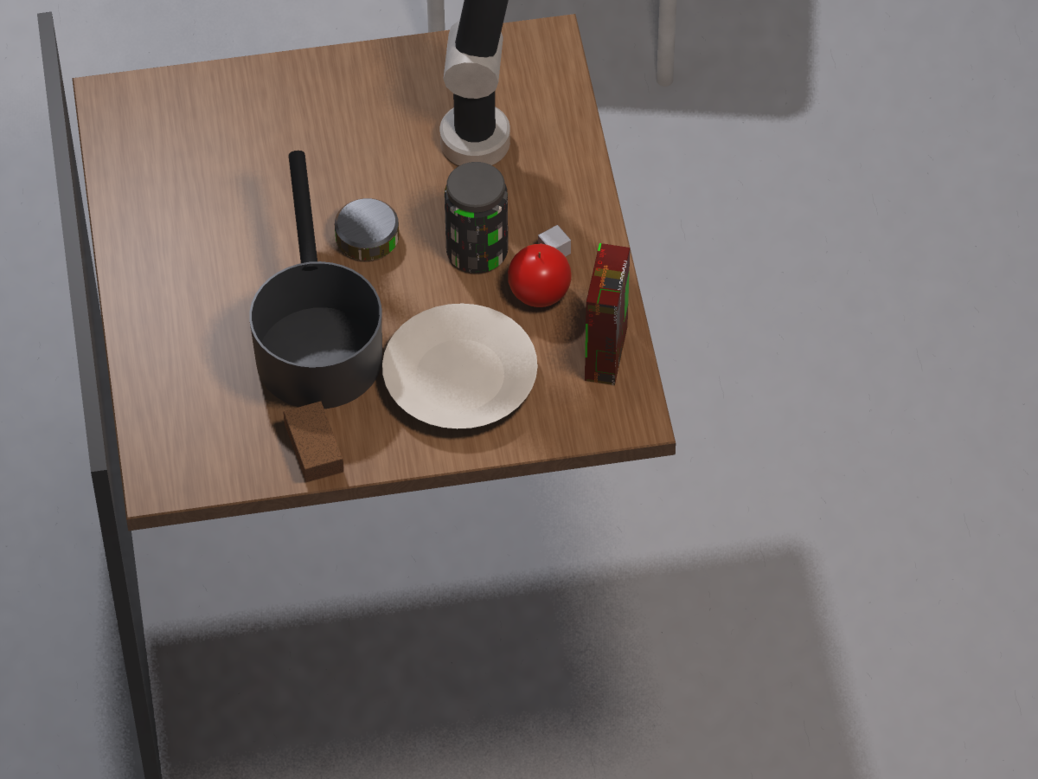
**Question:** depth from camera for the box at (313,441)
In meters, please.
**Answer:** 4.60

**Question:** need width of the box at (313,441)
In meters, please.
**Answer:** 0.05

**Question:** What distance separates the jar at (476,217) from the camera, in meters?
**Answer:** 4.69

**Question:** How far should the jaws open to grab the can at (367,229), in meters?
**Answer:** 0.08

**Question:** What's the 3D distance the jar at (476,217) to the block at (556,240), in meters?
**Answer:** 0.14

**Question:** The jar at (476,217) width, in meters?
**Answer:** 0.08

